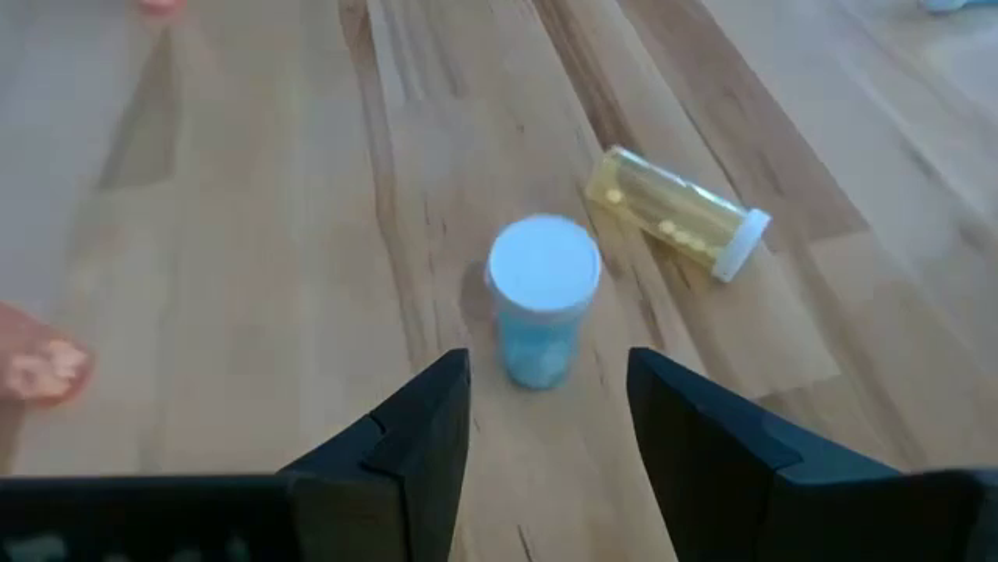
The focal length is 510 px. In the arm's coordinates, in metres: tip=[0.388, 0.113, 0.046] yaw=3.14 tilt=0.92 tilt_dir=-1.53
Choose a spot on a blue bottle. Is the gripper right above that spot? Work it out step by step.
Blue bottle: at (543, 319)
Spot straight below the gripper: (552, 438)
Gap right in the image ~ -0.003 m
Gap up in the image ~ 0.010 m
Image right, in the arm's axes = (cos(yaw), sin(yaw)) = (cos(3.14), sin(3.14)) = (-1.000, 0.002)
Image up, in the arm's axes = (-sin(yaw), cos(yaw)) = (-0.002, -1.000)
Move = gap right * image right + gap up * image up = -0.003 * (-1.000, 0.002) + 0.010 * (-0.002, -1.000) = (0.003, -0.010) m
New position = tip + move = (0.388, 0.113) + (0.003, -0.010) = (0.391, 0.103) m
Distance to move = sqrt(0.003**2 + (-0.010)**2) = 0.010 m
Lined up (within 0.02 m)? 0.010 < 0.02, so yes
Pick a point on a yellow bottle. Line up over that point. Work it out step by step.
Yellow bottle: at (680, 211)
Spot straight below the gripper: (552, 438)
Gap right in the image ~ 0.050 m
Gap up in the image ~ 0.078 m
Image right, in the arm's axes = (cos(yaw), sin(yaw)) = (cos(3.14), sin(3.14)) = (-1.000, 0.002)
Image up, in the arm's axes = (-sin(yaw), cos(yaw)) = (-0.002, -1.000)
Move = gap right * image right + gap up * image up = 0.050 * (-1.000, 0.002) + 0.078 * (-0.002, -1.000) = (-0.050, -0.078) m
New position = tip + move = (0.388, 0.113) + (-0.050, -0.078) = (0.338, 0.035) m
Distance to move = sqrt((-0.050)**2 + (-0.078)**2) = 0.093 m
Lined up before the move (within 0.02 m)? 0.093 >= 0.02, so no
